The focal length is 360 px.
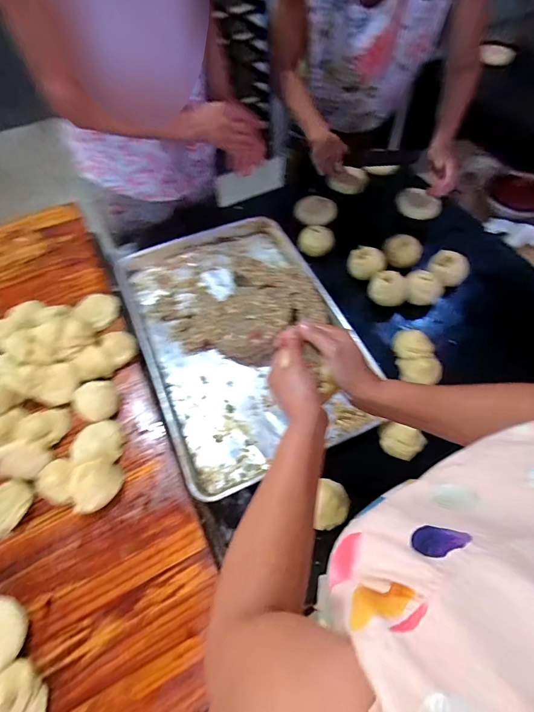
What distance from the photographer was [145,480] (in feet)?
2.029

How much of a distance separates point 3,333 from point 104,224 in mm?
451

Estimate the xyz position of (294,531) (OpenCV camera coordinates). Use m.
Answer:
(0.025, 0.159, 0.324)

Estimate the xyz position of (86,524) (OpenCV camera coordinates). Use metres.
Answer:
(-0.295, 0.275, 0.586)

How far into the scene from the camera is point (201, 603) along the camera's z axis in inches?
20.68

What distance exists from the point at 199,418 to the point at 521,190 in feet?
3.692

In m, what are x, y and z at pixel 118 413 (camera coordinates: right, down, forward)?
(-0.284, 0.111, 0.688)

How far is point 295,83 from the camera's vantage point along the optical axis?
0.908 meters

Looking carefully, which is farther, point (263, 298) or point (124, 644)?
point (263, 298)

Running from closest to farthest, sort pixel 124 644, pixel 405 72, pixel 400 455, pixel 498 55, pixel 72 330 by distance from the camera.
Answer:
pixel 124 644 < pixel 400 455 < pixel 72 330 < pixel 405 72 < pixel 498 55

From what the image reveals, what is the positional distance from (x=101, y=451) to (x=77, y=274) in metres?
0.459

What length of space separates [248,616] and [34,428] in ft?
1.834

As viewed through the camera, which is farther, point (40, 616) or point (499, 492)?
point (40, 616)

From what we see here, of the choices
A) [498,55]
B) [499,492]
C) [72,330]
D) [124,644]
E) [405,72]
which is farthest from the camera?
[498,55]

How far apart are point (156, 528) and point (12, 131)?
2083 mm

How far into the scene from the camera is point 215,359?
30.36 inches

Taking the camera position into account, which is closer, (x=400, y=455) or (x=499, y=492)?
(x=499, y=492)

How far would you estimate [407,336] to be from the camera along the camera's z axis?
765 mm

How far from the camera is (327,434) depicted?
26.32 inches

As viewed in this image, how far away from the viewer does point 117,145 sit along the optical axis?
0.827 metres

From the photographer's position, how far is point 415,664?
14.2cm

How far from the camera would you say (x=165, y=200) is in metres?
0.975

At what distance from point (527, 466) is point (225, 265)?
765 mm
